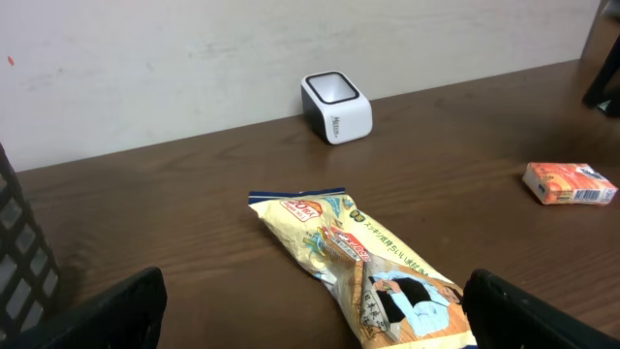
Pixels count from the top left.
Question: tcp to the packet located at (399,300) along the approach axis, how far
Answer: 76 mm

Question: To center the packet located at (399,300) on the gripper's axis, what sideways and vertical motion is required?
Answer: right by 57 mm, then down by 90 mm

